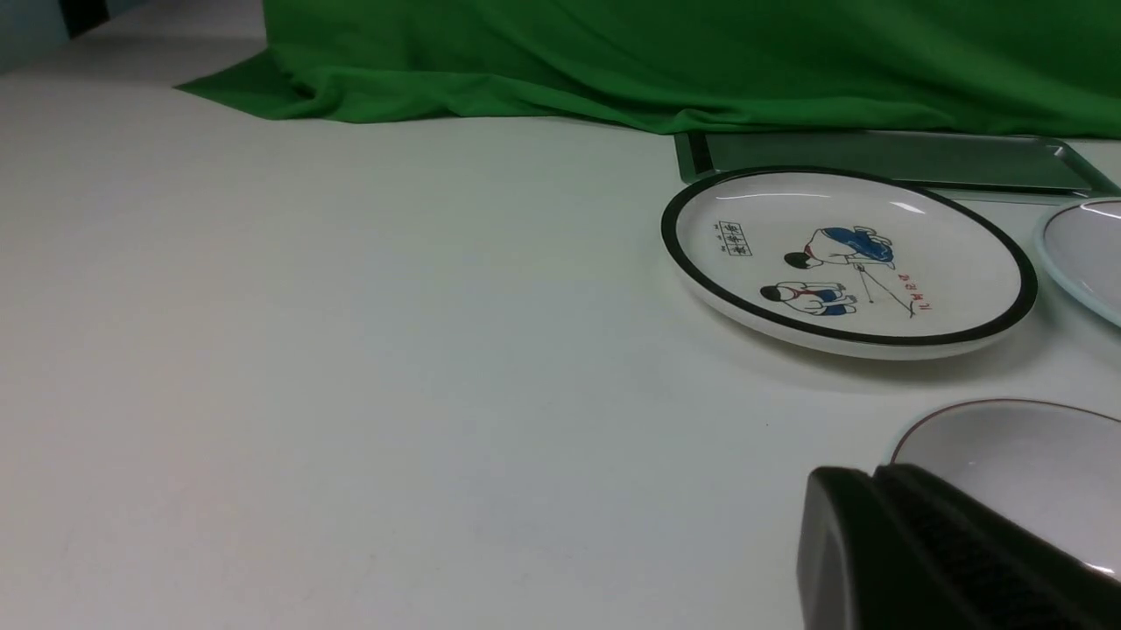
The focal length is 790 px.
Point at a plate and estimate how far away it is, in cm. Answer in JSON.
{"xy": [835, 256], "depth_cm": 44.3}
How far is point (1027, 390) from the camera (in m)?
0.362
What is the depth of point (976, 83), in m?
0.594
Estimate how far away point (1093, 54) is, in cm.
58.9
